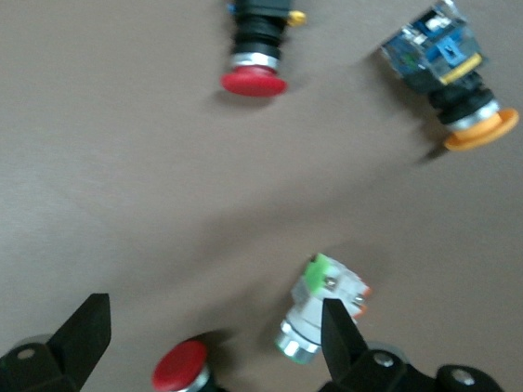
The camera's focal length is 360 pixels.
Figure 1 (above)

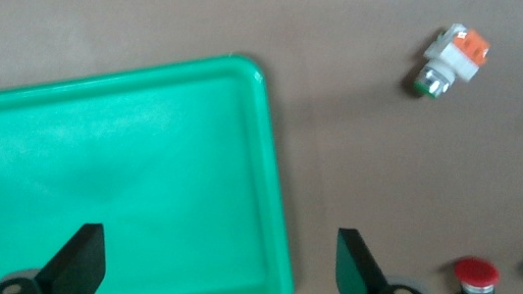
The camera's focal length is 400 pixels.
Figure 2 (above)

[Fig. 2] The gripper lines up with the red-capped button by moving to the right.
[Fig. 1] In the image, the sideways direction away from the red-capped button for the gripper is right.
